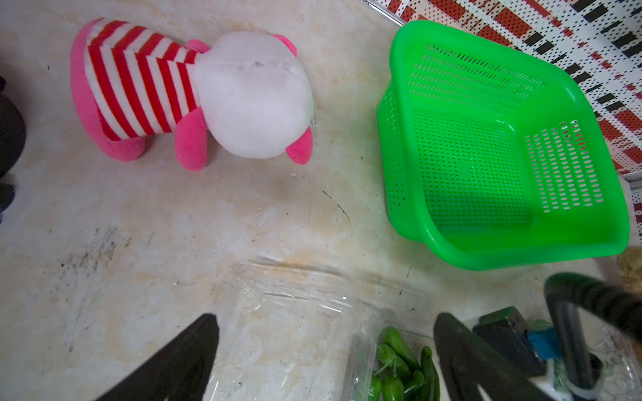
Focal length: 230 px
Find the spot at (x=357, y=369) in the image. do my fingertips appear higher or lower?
In the image, the fingertips appear higher than the spot at (x=357, y=369).

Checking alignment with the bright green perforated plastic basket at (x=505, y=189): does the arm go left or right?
Right!

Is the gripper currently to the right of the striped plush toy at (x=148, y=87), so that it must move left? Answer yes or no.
yes

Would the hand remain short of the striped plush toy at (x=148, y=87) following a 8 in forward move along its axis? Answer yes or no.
no

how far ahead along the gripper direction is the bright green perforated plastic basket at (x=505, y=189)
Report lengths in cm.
Still 29.0 cm.

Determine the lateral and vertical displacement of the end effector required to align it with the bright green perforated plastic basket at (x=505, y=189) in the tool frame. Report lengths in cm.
Move the gripper 31.1 cm to the right and 7.5 cm down.

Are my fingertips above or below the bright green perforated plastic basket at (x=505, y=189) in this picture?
In the picture, the fingertips are below the bright green perforated plastic basket at (x=505, y=189).

